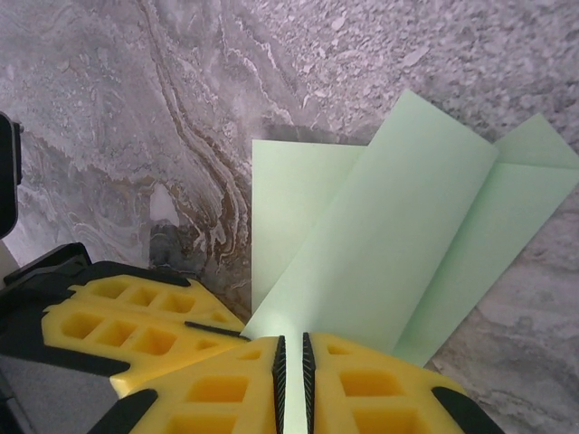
[request] does the camera sit more than 200 millimetres from the sheet at (388, 226)
(yes/no)
[reply] no
[request] Which object, the surface at (175, 90) or the surface at (370, 354), has more distance to the camera?
[reply] the surface at (175, 90)
[request] quick q: the surface at (488, 412) farther from cam than the surface at (126, 70)? (yes/no)
[reply] no
[request] Camera-to-surface at (148, 123) range? No need to be exact. Write numbers in words.
[reply] one hundred forty-eight millimetres
[request] What distance is there between the sheet at (388, 226) and the surface at (370, 354)? No need to be exact. Write numbers in words.
[reply] twenty-nine millimetres
[request] What's the depth of the surface at (125, 65) in this frame? No need to be exact. Write numbers in words.
[reply] one hundred fifty-two millimetres
[request] Give me the depth of the surface at (231, 392). No need to be exact. Write numbers in words.
[reply] seventy-one millimetres
